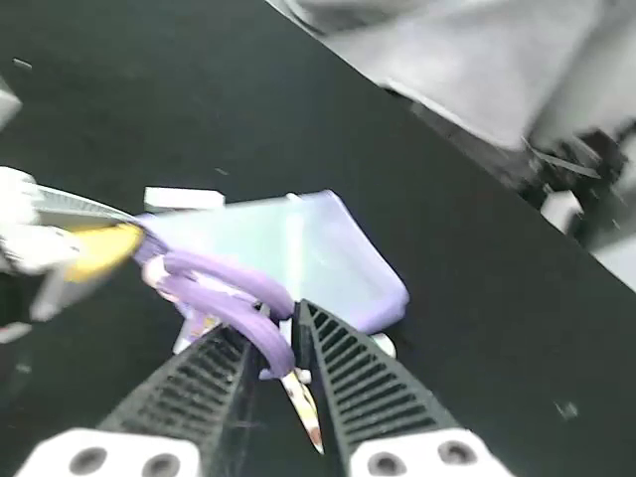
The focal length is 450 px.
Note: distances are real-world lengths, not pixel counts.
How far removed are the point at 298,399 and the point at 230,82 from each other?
311 millimetres

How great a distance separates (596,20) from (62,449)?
654 millimetres

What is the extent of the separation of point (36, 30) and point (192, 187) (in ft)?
0.716

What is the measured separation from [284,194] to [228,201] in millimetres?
54

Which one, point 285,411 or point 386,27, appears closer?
point 285,411

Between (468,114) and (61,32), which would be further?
(468,114)

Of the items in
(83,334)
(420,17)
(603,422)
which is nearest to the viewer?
(83,334)

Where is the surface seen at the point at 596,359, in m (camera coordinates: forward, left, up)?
(0.439, -0.276, -0.122)

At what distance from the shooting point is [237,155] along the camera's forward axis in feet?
1.400

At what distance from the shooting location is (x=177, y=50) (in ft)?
1.507

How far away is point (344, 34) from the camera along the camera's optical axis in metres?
0.626

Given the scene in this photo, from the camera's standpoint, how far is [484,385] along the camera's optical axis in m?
0.399

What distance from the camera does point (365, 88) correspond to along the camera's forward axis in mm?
504

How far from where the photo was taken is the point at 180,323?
0.353m

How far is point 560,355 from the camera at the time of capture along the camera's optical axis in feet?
1.412

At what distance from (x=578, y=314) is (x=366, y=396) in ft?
1.465

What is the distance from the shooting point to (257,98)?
46.0 centimetres

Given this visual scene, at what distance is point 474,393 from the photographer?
39.4 centimetres

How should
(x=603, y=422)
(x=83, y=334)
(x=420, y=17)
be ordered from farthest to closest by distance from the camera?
(x=420, y=17) > (x=603, y=422) > (x=83, y=334)

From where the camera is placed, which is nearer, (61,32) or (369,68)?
(61,32)

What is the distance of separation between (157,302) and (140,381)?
59mm

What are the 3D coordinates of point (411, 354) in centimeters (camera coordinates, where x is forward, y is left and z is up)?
(39.3, -8.7, -10.5)

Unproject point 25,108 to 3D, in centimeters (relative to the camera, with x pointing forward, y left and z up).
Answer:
(39.2, 24.8, 10.8)
